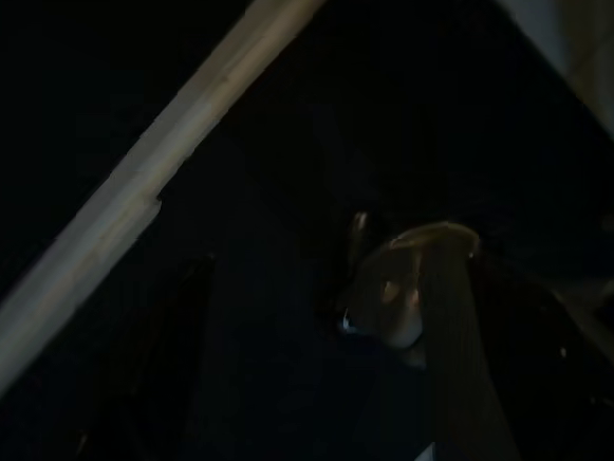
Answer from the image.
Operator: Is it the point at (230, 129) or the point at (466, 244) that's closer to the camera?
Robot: the point at (466, 244)
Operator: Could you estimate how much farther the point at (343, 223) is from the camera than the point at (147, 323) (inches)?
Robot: 21.1 inches
